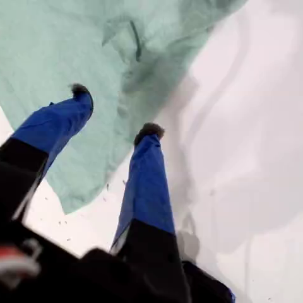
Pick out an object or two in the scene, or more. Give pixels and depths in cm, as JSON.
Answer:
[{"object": "tshirt", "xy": [55, 57], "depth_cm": 34.5}]

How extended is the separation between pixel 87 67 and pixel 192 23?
0.394 feet

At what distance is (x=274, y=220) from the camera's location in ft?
1.176

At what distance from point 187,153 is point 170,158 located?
2.1 centimetres

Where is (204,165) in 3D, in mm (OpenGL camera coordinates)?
(59, -16, -353)

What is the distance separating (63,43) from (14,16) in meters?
0.065

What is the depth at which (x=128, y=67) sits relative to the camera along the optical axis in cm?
33.3

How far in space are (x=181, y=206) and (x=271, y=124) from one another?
0.445 ft

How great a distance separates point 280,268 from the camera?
0.374m

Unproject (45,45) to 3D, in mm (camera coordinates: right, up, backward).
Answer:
(-118, 119, -343)

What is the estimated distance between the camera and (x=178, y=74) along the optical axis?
0.330 metres

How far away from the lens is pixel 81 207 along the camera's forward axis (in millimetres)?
396

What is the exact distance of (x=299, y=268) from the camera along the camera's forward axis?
370mm

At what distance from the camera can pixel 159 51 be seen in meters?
0.322

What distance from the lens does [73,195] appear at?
0.393 meters
